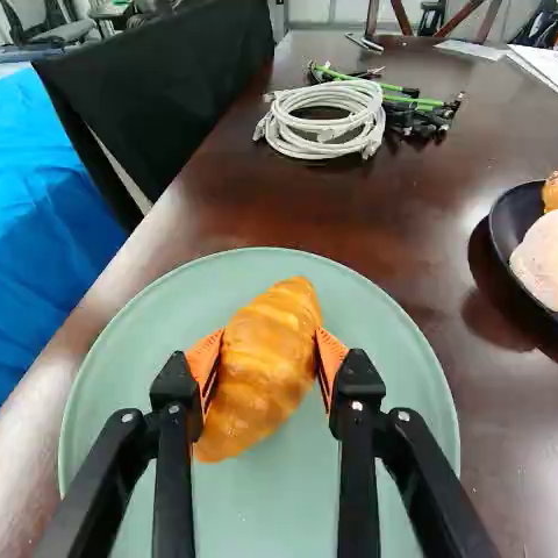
width of the croissant in scene - 58 mm
the croissant overall length - 109 mm
